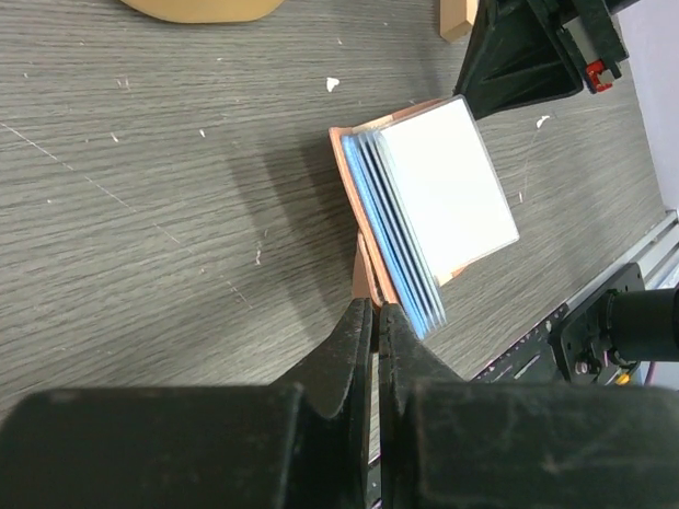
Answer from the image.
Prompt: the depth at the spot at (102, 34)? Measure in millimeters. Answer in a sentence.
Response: The camera is separated from the spot at (102, 34) by 186 millimeters.

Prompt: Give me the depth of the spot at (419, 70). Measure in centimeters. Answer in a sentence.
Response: From where the picture was taken, the spot at (419, 70) is about 30.2 centimeters away.

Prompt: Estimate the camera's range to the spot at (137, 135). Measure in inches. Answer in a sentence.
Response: The distance between the lens and the spot at (137, 135) is 7.4 inches.

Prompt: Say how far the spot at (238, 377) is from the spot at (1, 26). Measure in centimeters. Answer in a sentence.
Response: The direct distance between the spot at (238, 377) and the spot at (1, 26) works out to 14.8 centimeters.

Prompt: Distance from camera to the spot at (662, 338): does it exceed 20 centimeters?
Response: Yes

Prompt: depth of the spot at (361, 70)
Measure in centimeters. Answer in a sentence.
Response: Along the camera's viewing axis, the spot at (361, 70) is 26.9 centimeters out.

